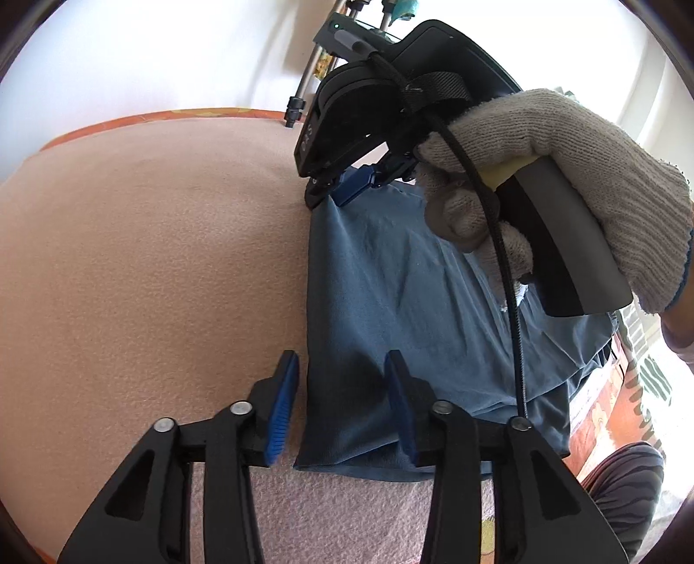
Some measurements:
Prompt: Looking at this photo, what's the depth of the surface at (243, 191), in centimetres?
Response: About 20.4cm.

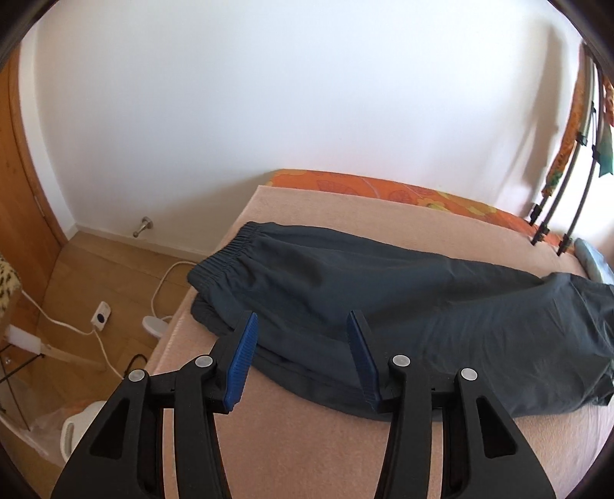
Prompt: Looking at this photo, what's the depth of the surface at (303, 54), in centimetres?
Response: About 27.5cm.

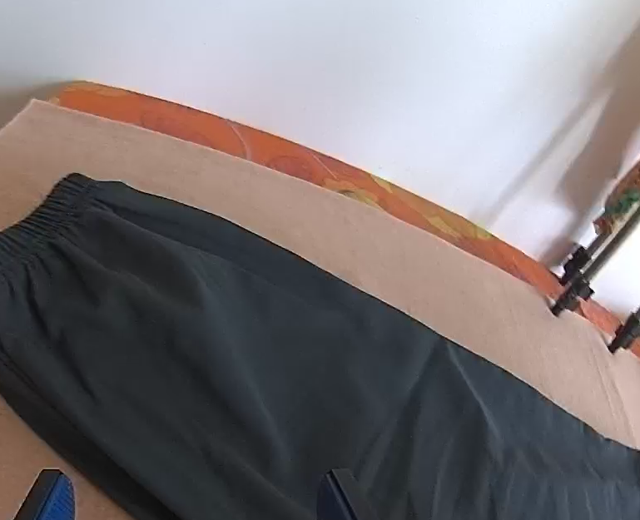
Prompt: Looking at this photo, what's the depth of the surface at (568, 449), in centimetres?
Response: About 30.8cm.

